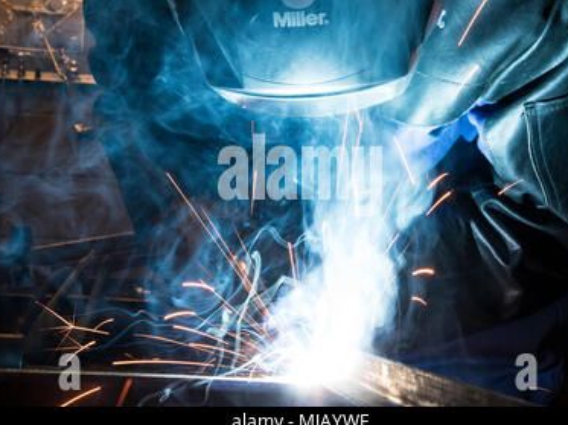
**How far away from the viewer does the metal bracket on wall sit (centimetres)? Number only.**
103.7

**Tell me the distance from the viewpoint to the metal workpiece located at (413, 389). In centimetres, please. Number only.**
45.8

